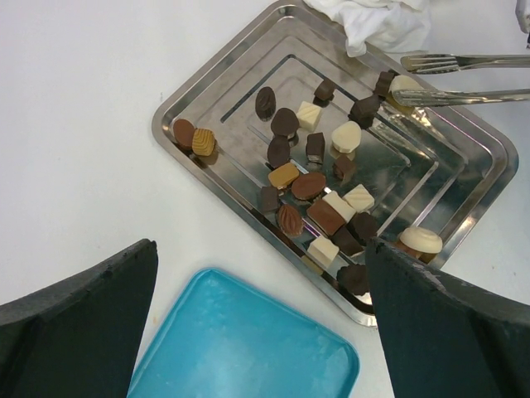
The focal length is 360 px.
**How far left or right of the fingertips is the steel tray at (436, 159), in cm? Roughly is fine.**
Right by 19 cm.

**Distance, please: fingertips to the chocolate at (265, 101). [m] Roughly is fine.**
Approx. 0.30 m.

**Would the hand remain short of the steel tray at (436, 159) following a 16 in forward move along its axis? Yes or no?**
No.

